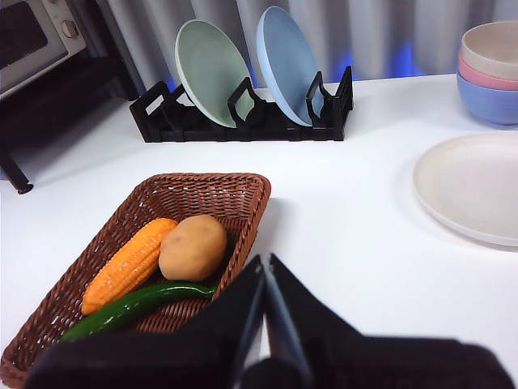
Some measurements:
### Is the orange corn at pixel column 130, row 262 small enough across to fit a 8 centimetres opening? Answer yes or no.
Yes

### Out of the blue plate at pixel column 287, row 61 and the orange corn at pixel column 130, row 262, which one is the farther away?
The blue plate.

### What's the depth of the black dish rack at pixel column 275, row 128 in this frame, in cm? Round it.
Depth: 64 centimetres.

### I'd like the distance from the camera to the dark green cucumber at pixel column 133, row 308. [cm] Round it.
Looks like 36 centimetres.

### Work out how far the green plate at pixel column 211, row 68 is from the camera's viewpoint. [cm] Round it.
Close to 67 centimetres.

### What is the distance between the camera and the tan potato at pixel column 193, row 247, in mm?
380 millimetres from the camera.

